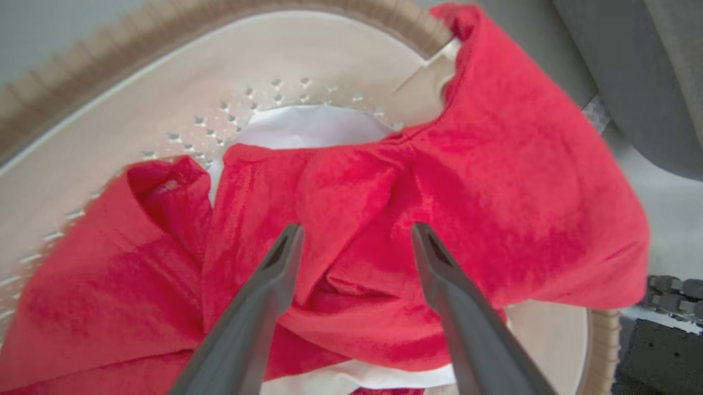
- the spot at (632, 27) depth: 194 millimetres
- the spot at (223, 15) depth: 86 millimetres
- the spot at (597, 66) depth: 243 millimetres
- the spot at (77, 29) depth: 180 millimetres
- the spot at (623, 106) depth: 249 millimetres
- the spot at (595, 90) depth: 271 millimetres
